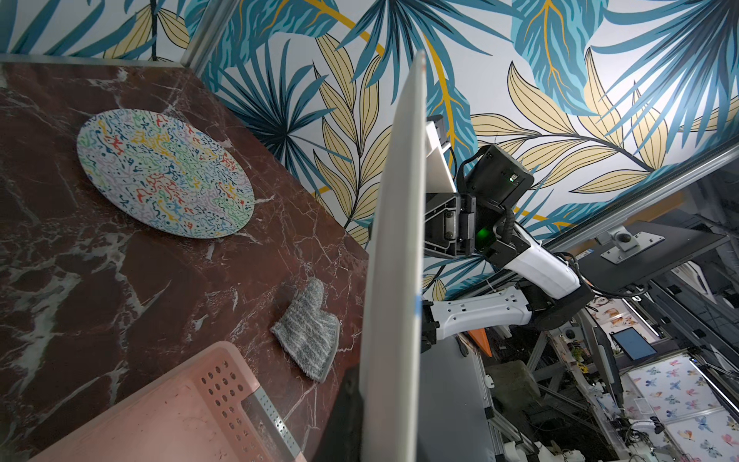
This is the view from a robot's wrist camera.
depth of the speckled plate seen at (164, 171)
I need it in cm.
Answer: 42.9 cm
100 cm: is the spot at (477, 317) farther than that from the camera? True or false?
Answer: False
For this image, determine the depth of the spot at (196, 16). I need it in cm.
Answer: 59.4 cm
